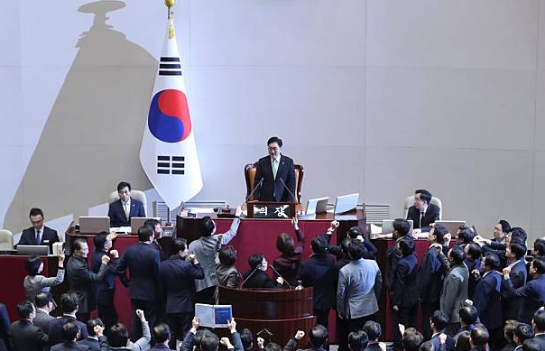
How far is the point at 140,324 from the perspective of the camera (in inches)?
744

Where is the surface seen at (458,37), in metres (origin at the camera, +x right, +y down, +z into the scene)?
(2.54, -1.88, 25.36)

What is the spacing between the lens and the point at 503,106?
83.8 feet

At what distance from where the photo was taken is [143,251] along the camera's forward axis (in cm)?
1854

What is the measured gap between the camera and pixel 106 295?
63.1 ft

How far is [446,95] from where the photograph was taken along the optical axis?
83.6 ft

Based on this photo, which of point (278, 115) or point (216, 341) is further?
point (278, 115)

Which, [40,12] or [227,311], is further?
[40,12]

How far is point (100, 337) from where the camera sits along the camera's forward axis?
15375 millimetres

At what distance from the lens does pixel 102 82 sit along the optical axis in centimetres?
2559

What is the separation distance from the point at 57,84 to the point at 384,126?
4.54 metres

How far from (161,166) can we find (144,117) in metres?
1.10

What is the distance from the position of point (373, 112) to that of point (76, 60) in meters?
4.14

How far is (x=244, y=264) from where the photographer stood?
2001cm

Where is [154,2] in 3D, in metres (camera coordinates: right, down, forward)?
(-1.60, -2.36, 25.36)

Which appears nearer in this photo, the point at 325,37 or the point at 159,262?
the point at 159,262

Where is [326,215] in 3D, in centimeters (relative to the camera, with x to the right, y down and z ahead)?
(60, 45, 2092)

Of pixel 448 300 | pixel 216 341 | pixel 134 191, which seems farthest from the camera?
pixel 134 191

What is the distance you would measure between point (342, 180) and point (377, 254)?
5453mm

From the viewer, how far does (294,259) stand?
18.6 metres

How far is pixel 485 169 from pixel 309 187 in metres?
2.45

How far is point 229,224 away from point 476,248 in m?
2.98

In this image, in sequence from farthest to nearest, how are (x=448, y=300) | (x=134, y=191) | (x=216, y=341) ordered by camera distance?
(x=134, y=191) > (x=448, y=300) > (x=216, y=341)
